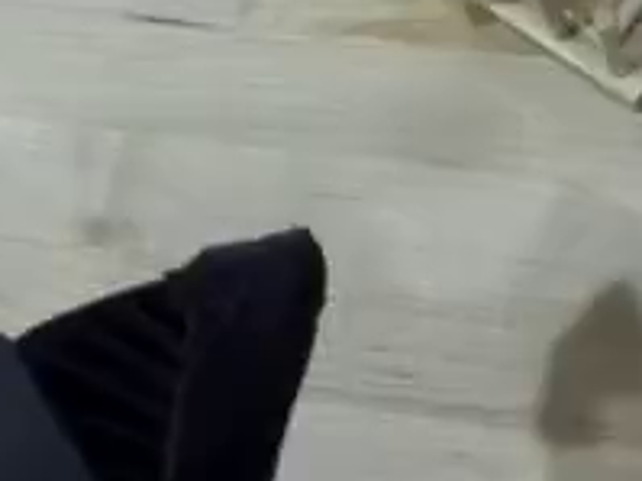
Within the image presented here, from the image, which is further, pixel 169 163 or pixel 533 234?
pixel 169 163

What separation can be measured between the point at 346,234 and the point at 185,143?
74mm

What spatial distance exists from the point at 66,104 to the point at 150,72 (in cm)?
3.5

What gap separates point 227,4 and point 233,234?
0.296ft

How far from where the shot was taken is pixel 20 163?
1.615ft

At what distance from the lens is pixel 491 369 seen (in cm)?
42.5

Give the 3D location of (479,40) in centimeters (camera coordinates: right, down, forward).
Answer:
(5.9, -7.6, 44.1)

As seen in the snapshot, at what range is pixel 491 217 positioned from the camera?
0.432 metres

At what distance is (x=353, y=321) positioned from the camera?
17.44 inches

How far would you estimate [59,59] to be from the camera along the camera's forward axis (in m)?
0.493

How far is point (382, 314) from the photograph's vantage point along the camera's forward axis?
44.0cm

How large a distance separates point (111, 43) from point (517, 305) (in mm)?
192

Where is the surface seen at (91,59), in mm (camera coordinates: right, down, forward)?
(-87, -71, 489)

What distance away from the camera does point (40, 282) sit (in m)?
0.483

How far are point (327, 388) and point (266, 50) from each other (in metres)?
0.132

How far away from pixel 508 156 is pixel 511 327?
6.3 cm

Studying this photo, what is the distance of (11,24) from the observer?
0.502 m

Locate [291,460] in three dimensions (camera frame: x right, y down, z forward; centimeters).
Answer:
(-0.9, 7.9, 44.4)

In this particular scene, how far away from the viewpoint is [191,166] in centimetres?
47.0

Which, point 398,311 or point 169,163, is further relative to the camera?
point 169,163
